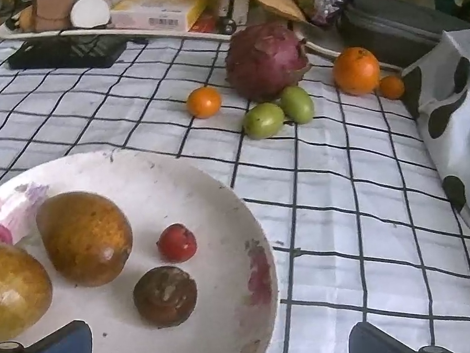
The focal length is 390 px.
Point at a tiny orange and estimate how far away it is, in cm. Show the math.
Location: (204, 102)
Edges: (186, 102), (221, 102)
Size in pixels = 221 - 186 = 35 px
True size ~ 3.1 cm
Depth = focal length * true size / size in pixels = 390 * 3.1 / 35 = 34.5 cm
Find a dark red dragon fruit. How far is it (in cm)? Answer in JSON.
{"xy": [266, 59], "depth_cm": 32.5}
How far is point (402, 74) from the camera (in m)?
0.40
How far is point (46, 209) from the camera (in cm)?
22.3
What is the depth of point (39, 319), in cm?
18.8
